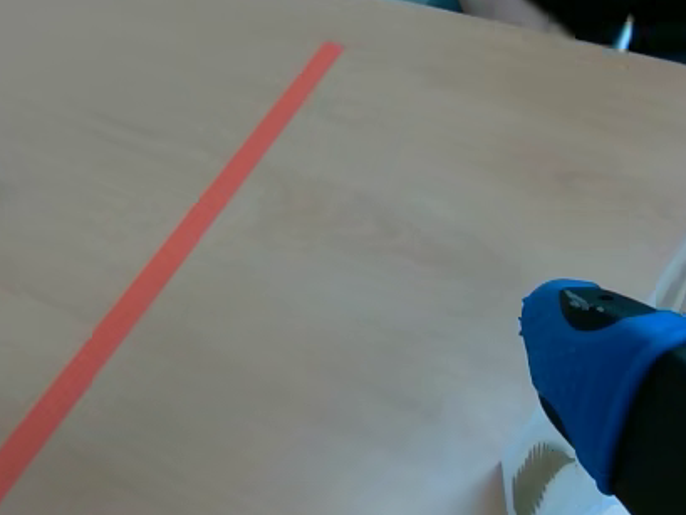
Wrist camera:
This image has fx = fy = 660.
1. Between pixel (25, 507) and the small card at (545, 504), how far is it, in metres?
0.25 m
2. Say how far pixel (393, 133) is from pixel (398, 168). I need it in metres.
0.04 m
3. Along the camera's depth axis, how much farther is pixel (343, 205) than the small card at (545, 504), in metres?
0.19 m
4. Which is the far one, pixel (550, 46) or pixel (398, 168)?
pixel (550, 46)
5. how far away is pixel (393, 133) from the camera in this shot
I need it in metres.
0.52 m
